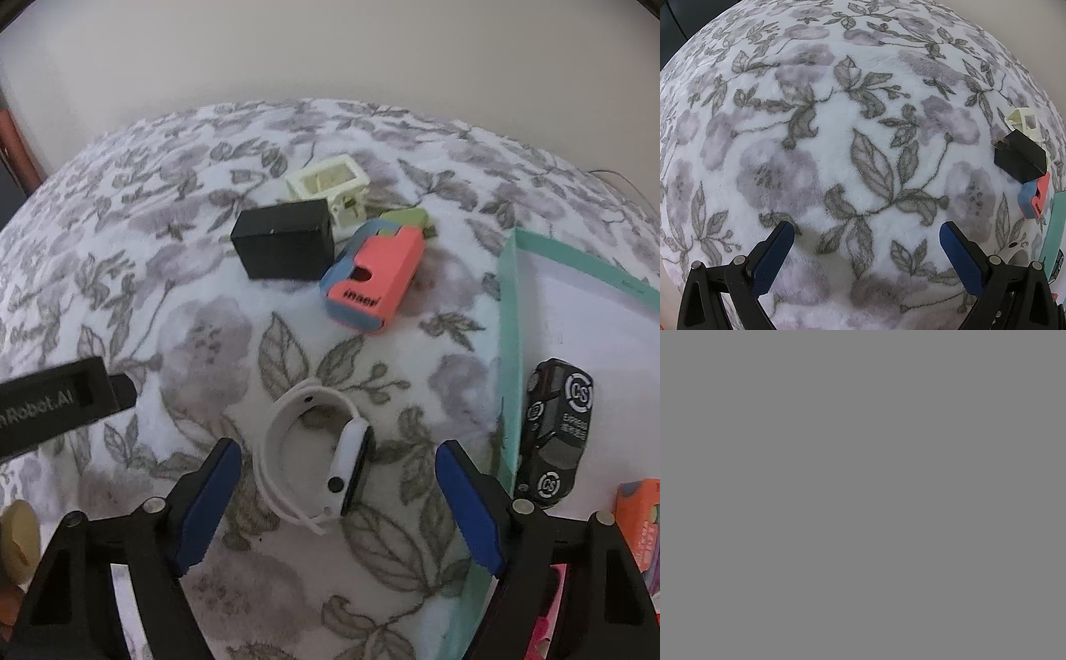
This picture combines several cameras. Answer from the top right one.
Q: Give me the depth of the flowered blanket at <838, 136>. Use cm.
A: Looks like 13.6 cm.
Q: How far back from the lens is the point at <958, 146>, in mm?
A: Its depth is about 143 mm.
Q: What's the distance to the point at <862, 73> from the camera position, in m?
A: About 0.156 m.
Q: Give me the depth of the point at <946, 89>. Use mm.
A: Around 161 mm.
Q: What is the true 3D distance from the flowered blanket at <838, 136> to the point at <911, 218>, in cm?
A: approx 8.4 cm
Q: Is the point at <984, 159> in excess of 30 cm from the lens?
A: Nope.
